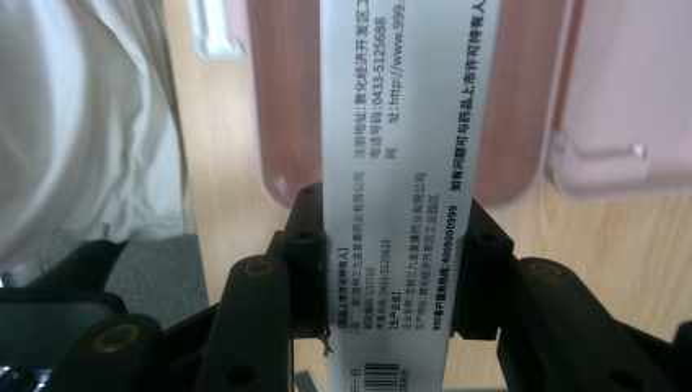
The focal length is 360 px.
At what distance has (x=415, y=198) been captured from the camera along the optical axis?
0.240 ft

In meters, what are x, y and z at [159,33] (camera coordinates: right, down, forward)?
(-0.162, -0.141, 0.307)

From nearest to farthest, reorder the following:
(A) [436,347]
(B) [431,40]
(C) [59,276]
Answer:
(B) [431,40] < (A) [436,347] < (C) [59,276]

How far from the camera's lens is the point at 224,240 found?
0.349m

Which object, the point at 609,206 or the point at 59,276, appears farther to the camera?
the point at 59,276

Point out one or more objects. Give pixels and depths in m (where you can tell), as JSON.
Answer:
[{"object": "box", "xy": [286, 98]}, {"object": "carton", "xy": [397, 178], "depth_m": 0.072}]

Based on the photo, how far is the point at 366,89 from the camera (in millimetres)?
66

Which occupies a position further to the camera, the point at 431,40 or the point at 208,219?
the point at 208,219

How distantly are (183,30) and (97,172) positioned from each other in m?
0.162

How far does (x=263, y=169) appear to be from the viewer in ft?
0.637

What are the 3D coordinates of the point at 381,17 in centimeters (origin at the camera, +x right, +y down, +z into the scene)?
(0.6, -3.1, 6.1)

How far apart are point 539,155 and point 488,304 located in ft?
0.509

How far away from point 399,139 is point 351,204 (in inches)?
0.65

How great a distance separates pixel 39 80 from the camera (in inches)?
11.08

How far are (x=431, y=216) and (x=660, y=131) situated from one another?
290 millimetres

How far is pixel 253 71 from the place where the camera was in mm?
175

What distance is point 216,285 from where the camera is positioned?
14.49 inches

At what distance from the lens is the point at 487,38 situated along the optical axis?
0.062 m
